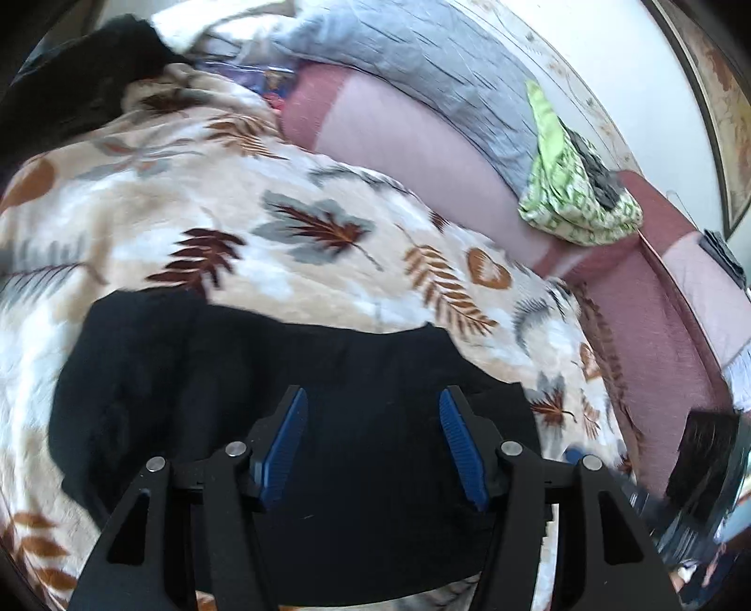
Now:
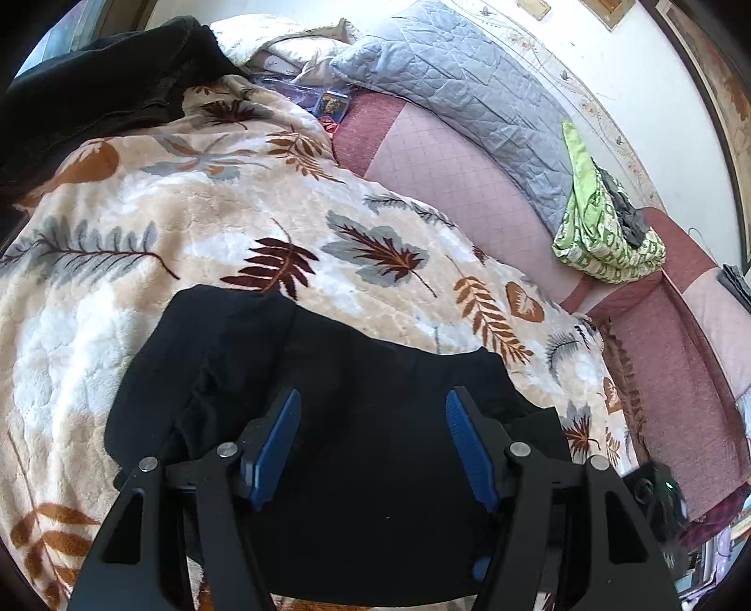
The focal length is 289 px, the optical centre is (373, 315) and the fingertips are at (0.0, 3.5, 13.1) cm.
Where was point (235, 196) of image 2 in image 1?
[162, 191]
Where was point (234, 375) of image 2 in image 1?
[143, 380]
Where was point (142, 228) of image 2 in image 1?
[74, 238]
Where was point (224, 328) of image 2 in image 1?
[130, 334]
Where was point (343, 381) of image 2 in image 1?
[256, 374]
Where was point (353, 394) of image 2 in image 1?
[266, 386]
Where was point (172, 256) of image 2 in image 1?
[101, 263]
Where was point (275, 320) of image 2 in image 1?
[176, 321]
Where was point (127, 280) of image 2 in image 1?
[61, 294]
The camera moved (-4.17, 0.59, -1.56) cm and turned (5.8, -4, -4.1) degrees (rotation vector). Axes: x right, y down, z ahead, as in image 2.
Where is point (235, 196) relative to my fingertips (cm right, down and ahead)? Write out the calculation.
In image 1: (162, 191)
Lens distortion: too large to triangulate
Estimated depth ≈ 24.3 cm
Right of the camera ≈ -13.6 cm
Down from the camera ≈ -11.7 cm
From the fingertips = (right, down, depth) - fingertips = (-13.6, -11.7, 24.3) - (0.0, 3.5, 13.1) = (-13.6, -15.2, 11.2) cm
Between the fingers? no
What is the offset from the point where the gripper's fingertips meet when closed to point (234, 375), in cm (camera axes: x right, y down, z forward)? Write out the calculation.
In image 1: (143, 380)
Lens distortion: too large to triangulate
Estimated depth ≈ 12.6 cm
Right of the camera ≈ -6.7 cm
Down from the camera ≈ 2.9 cm
From the fingertips = (right, down, depth) - fingertips = (-6.7, 2.9, 12.6) - (0.0, 3.5, 13.1) = (-6.7, -0.6, -0.5) cm
Between the fingers? no
